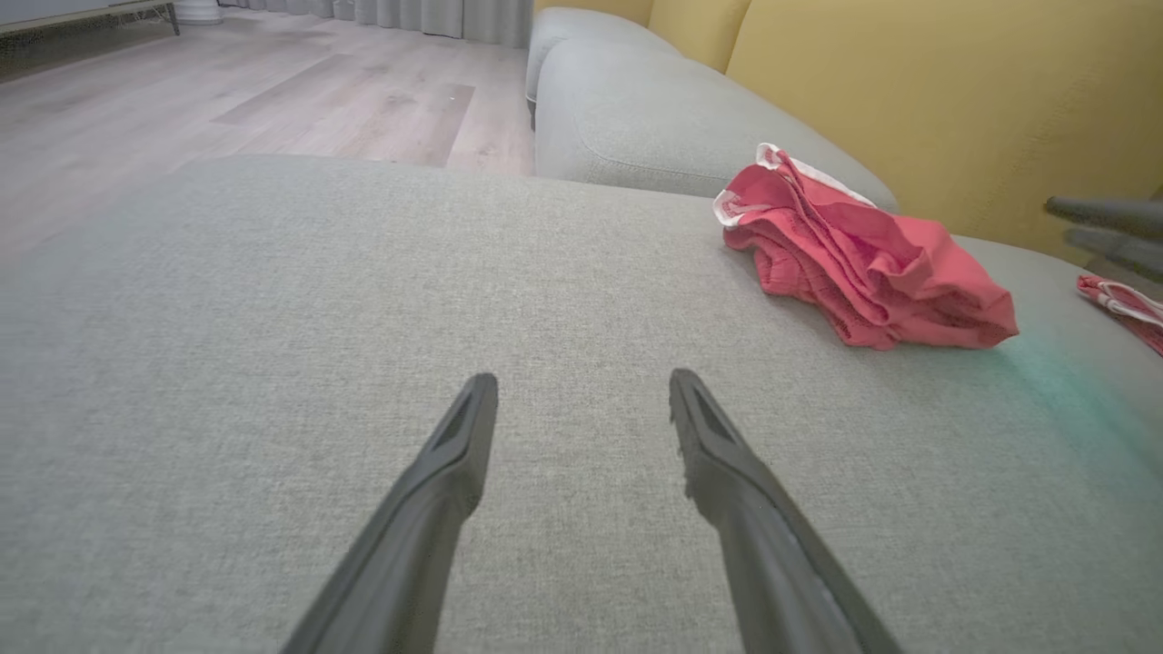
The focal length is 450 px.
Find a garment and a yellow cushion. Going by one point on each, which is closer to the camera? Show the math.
Garment: at (866, 262), depth ≈ 26.1 cm
Yellow cushion: at (987, 98), depth ≈ 63.1 cm
Compare the depths: 26.1 < 63.1
Answer: garment
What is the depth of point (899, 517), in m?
0.19
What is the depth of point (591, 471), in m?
0.18
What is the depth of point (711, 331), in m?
0.25
